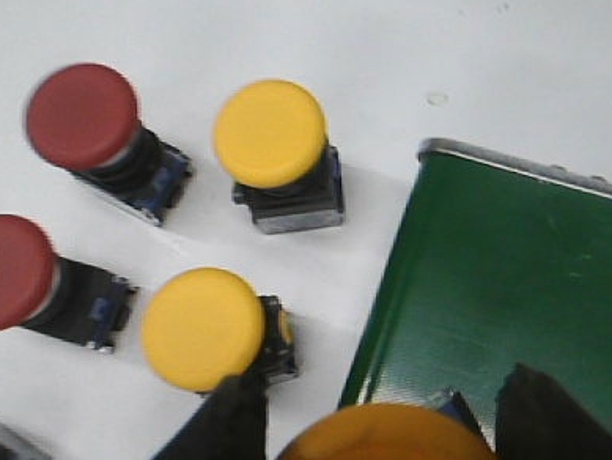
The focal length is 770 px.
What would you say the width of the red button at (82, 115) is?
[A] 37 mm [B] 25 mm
A

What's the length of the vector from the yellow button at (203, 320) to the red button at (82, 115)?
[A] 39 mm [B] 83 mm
B

